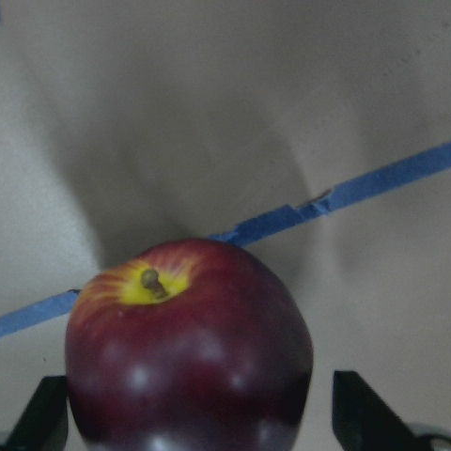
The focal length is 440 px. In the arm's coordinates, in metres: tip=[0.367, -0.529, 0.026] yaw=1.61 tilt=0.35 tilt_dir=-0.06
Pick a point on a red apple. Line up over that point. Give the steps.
Red apple: pixel (188, 349)
Where the gripper would land: (194, 331)
Offset right in the image ≈ -0.003 m
Offset up in the image ≈ 0.043 m, ignoring height (the point only appears below the landing spot because of the viewpoint)
Image right, in the arm's axes = (cos(yaw), sin(yaw)) = (cos(1.61), sin(1.61)) = (-0.039, 0.999)
Image up, in the arm's axes = (-sin(yaw), cos(yaw)) = (-0.999, -0.039)
Move = offset right × image right + offset up × image up = -0.003 × (-0.039, 0.999) + 0.043 × (-0.999, -0.039) = (-0.043, -0.005) m
Goal = tip + move = (0.367, -0.529) + (-0.043, -0.005) = (0.324, -0.534) m
Distance to move = √((-0.043)² + (-0.005)²) = 0.043 m
Lined up already (within 0.02 m)? 0.043 ≥ 0.02, so no
